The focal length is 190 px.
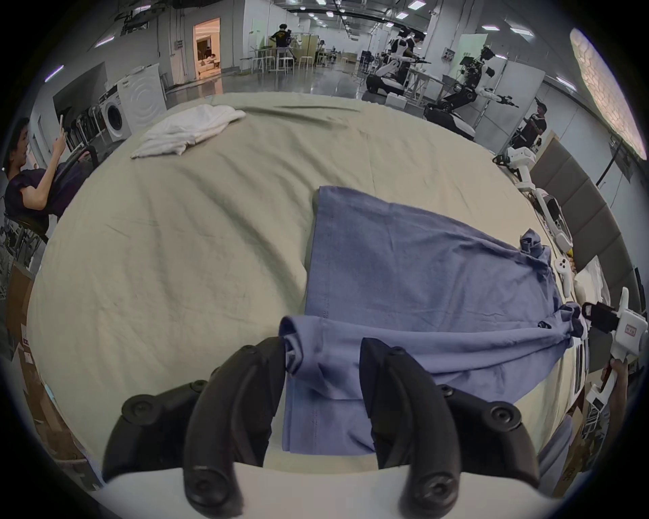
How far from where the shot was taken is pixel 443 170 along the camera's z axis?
0.355 m

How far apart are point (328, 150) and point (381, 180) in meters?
0.115

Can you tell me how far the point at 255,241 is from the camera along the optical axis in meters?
0.203

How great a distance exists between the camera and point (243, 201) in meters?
0.229

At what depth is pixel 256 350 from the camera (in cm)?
8.2

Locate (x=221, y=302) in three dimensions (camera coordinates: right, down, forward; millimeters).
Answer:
(-100, 42, 166)

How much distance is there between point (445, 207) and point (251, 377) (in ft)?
1.155

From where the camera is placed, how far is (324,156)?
30.0 centimetres

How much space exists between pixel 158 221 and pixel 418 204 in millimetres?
392

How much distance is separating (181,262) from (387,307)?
232mm

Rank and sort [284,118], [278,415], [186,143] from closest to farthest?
[278,415]
[186,143]
[284,118]

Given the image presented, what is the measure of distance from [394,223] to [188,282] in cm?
25.8

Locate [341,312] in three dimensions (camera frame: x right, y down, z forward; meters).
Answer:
(0.016, 0.049, 0.176)

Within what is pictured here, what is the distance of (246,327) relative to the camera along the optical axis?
15.9 centimetres

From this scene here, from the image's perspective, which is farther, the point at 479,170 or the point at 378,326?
the point at 479,170

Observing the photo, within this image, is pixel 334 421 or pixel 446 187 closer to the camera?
pixel 334 421

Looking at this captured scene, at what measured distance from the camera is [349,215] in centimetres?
23.5

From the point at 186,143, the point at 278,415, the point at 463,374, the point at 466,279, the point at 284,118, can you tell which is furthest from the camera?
the point at 284,118

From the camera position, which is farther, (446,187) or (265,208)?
(446,187)

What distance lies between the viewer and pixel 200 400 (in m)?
0.044

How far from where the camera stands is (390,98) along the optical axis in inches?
86.59

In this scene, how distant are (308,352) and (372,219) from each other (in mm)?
177

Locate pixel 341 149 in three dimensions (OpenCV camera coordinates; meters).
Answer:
(0.031, -0.208, 0.320)
